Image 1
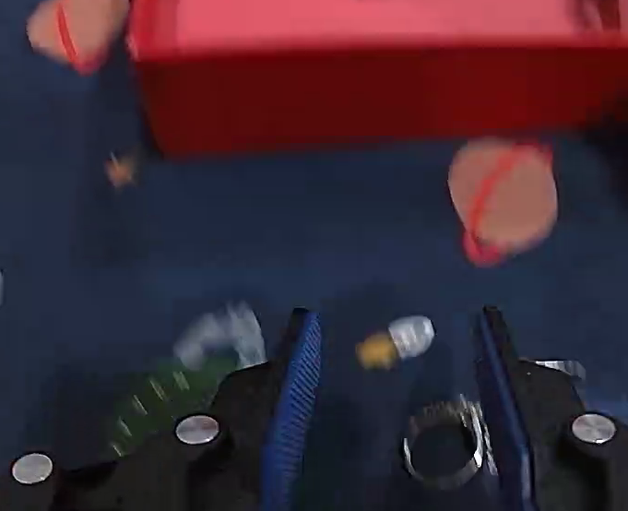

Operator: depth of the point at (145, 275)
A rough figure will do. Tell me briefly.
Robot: I'd say 6 inches.
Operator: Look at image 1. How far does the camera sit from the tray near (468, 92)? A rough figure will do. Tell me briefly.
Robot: Roughly 6 inches from the viewpoint.
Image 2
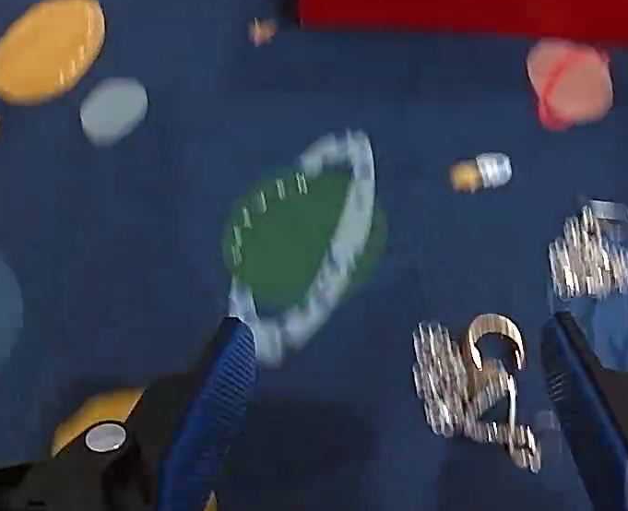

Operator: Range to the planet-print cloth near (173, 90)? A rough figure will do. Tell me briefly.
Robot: 7 inches from the camera.
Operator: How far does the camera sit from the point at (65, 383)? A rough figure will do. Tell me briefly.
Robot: Depth: 6 inches.
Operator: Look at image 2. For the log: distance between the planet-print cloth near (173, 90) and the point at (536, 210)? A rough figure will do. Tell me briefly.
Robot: Looks like 5 inches.
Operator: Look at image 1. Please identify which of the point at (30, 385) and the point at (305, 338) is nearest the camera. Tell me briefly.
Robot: That's the point at (305, 338).
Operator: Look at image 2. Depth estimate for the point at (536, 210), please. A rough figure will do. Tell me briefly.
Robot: The point at (536, 210) sits about 7 inches away.
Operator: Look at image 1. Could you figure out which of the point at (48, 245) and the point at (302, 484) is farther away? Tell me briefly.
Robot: It would be the point at (48, 245).
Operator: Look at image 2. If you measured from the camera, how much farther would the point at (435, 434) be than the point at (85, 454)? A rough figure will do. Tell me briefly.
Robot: I'd say 3 inches.
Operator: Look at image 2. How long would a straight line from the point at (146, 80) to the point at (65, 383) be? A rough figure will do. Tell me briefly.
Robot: I'd say 4 inches.
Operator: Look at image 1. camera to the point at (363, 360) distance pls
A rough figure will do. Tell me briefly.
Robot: Roughly 6 inches.
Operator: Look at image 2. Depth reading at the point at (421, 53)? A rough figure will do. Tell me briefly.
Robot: The camera is 8 inches from the point at (421, 53).
